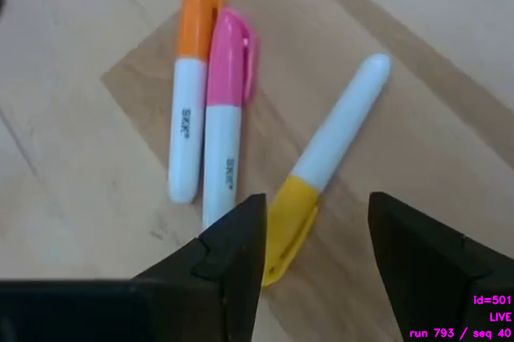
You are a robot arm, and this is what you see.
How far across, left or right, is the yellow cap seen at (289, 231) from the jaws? left: 1.0 centimetres
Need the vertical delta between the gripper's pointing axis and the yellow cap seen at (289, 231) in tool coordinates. down: 0.8 centimetres
